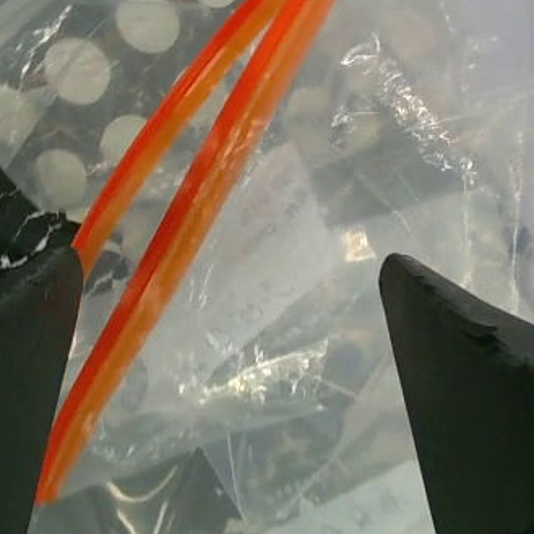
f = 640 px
Q1. Am I to the right of the white label at 375,529, meaning I should slide left?
[a] No
[b] Yes
A1. a

